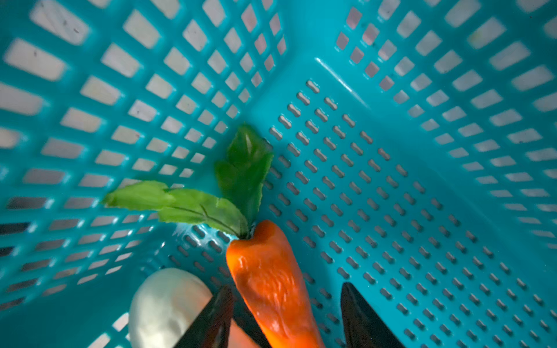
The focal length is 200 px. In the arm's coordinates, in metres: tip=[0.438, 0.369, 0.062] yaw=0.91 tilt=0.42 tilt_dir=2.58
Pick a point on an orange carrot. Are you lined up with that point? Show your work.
Orange carrot: pixel (271, 280)
Where the gripper would land: (281, 284)
Offset right in the picture ~ -0.005 m
Offset up in the picture ~ 0.002 m
Picture right, in the arm's axes = (cos(yaw), sin(yaw)) = (cos(0.91), sin(0.91)) = (0.614, 0.790)
Picture up, in the arm's axes = (-sin(yaw), cos(yaw)) = (-0.790, 0.614)
Move = offset right * picture right + offset up * picture up = -0.005 * (0.614, 0.790) + 0.002 * (-0.790, 0.614) = (-0.005, -0.003) m
Goal = tip + move = (0.438, 0.369) + (-0.005, -0.003) = (0.433, 0.366) m
Length of the move = sqrt((-0.005)**2 + (-0.003)**2) = 0.006 m
Lined up (within 0.02 m)? 0.006 < 0.02, so yes
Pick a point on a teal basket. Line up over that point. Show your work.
Teal basket: pixel (422, 151)
Where the gripper would land: (281, 284)
Offset right in the picture ~ 0.085 m
Offset up in the picture ~ 0.068 m
Picture right, in the arm's axes = (cos(yaw), sin(yaw)) = (cos(0.91), sin(0.91)) = (0.614, 0.790)
Picture up, in the arm's axes = (-sin(yaw), cos(yaw)) = (-0.790, 0.614)
Move = offset right * picture right + offset up * picture up = 0.085 * (0.614, 0.790) + 0.068 * (-0.790, 0.614) = (-0.002, 0.109) m
Goal = tip + move = (0.438, 0.369) + (-0.002, 0.109) = (0.436, 0.478) m
Length of the move = sqrt((-0.002)**2 + 0.109**2) = 0.109 m
Lined up to begin with (within 0.02 m)? 0.109 >= 0.02, so no
